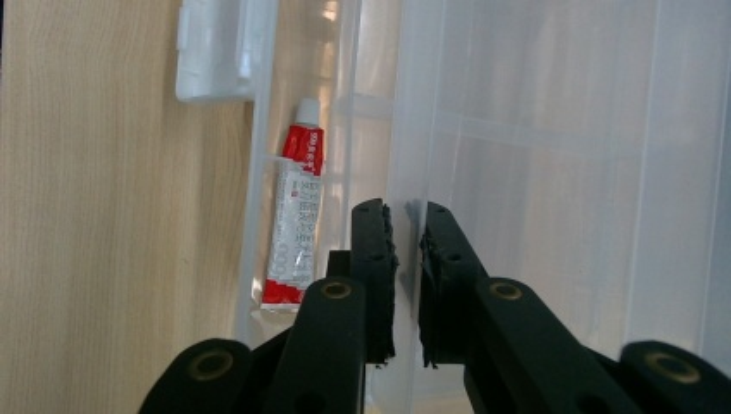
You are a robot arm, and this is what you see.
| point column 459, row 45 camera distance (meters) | 0.24 |
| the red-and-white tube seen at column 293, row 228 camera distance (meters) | 0.22 |
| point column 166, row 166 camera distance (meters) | 0.22 |
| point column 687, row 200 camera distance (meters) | 0.30 |
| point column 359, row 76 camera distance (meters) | 0.25 |
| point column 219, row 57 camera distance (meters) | 0.16 |
